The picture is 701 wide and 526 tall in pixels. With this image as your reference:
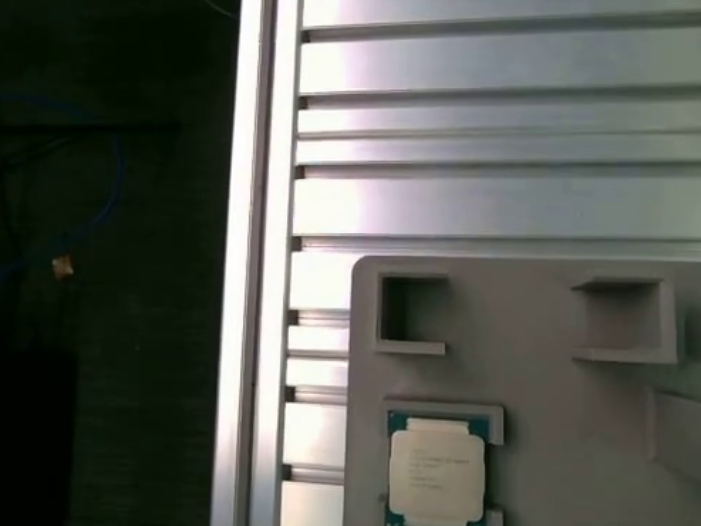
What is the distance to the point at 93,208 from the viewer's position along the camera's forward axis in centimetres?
111.2

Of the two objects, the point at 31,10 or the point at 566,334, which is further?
the point at 31,10

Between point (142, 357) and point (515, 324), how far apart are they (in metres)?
0.95

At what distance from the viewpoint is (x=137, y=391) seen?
107.9 cm

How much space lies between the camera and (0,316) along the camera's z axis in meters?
1.11

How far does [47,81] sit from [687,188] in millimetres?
1213

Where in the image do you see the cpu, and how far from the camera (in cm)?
(437,472), 26.1 cm

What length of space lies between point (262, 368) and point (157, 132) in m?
0.94

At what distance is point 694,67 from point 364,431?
24.9 centimetres

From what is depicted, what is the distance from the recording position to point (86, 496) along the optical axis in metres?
1.07

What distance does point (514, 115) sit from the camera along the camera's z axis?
0.957 feet

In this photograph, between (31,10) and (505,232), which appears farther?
(31,10)

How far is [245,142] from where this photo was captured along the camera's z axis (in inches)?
11.84

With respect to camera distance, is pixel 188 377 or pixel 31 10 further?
pixel 31 10

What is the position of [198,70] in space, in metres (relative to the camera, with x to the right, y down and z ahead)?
(-0.305, -0.386, 1.113)

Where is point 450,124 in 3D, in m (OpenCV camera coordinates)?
(0.052, -0.073, 0.294)

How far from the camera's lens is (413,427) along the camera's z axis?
267mm

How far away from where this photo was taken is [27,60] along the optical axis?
1.14 metres
